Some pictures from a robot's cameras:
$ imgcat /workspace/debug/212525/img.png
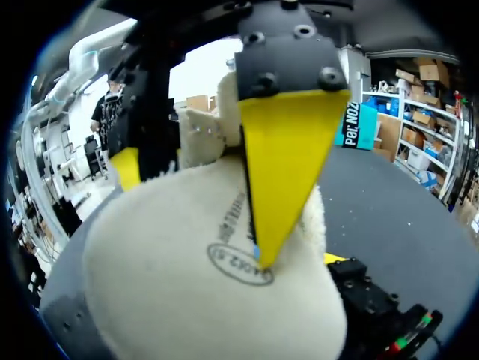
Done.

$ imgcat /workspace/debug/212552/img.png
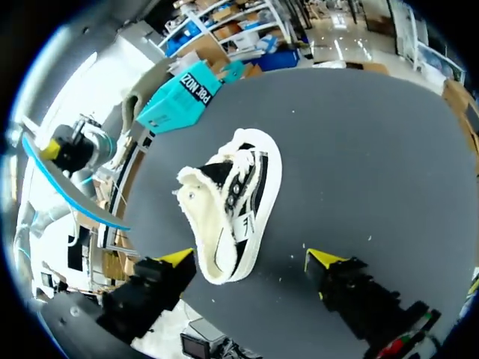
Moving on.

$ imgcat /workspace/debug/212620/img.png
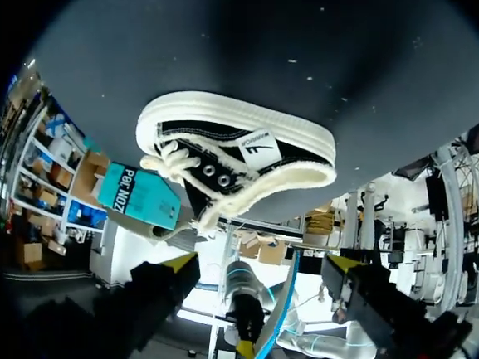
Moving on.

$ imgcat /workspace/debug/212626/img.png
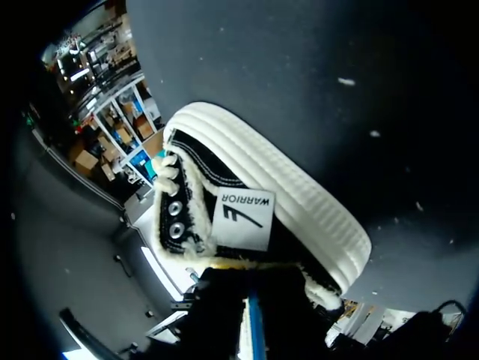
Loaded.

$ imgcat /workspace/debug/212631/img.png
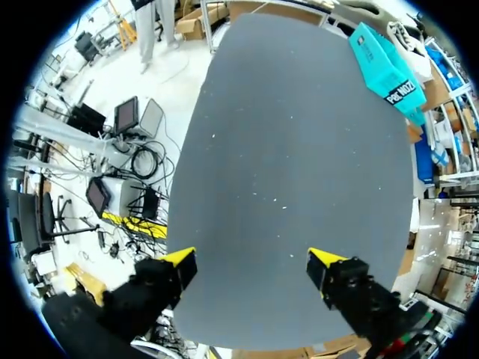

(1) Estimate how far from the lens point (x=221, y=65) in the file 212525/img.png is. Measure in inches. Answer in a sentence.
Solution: Point (x=221, y=65) in the file 212525/img.png sits about 86.1 inches away.
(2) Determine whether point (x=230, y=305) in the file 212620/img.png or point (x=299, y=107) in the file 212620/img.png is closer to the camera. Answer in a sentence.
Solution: Point (x=299, y=107) in the file 212620/img.png is nearer the lens.
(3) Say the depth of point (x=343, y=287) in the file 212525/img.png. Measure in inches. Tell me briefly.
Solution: 2.0 inches, roughly.
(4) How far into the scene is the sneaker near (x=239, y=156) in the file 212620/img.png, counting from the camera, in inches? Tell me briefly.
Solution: 6.5 inches from the camera.
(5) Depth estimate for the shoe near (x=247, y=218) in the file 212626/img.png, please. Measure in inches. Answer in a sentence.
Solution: Its depth is about 3.5 inches.
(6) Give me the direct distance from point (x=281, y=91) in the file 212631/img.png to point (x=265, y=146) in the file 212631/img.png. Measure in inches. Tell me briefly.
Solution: Somewhere around 5.7 inches.
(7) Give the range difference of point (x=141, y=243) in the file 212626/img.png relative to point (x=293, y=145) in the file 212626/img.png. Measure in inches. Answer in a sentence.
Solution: My estimate is 119.0 inches.
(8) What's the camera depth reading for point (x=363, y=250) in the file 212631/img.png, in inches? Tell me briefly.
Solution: Maybe 11.3 inches.
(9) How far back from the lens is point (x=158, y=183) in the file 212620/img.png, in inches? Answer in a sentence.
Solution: It's about 19.7 inches away.
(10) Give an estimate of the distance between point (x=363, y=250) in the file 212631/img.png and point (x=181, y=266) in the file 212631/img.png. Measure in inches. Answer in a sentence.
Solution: It comes to 15.5 inches.
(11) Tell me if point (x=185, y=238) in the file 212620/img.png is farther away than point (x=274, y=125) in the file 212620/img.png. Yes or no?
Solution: yes
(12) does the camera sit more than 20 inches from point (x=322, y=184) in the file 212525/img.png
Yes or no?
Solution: no
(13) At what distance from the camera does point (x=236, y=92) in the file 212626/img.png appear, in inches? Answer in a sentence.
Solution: That's 3.6 inches.
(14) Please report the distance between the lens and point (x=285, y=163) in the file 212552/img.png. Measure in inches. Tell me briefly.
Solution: Depth: 10.4 inches.
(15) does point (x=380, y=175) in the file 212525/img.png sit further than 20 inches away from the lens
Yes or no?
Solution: no
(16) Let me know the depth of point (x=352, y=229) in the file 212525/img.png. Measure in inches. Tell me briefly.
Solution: About 5.0 inches.
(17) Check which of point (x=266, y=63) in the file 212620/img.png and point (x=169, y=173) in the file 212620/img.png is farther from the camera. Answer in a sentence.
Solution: Point (x=169, y=173) in the file 212620/img.png sits farther back.
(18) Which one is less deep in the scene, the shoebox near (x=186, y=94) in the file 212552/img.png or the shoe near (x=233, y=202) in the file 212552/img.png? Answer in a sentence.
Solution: The shoe is the nearer one.
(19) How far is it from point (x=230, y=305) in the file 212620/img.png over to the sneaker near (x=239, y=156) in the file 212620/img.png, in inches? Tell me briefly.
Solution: Best guess: 13.1 inches.
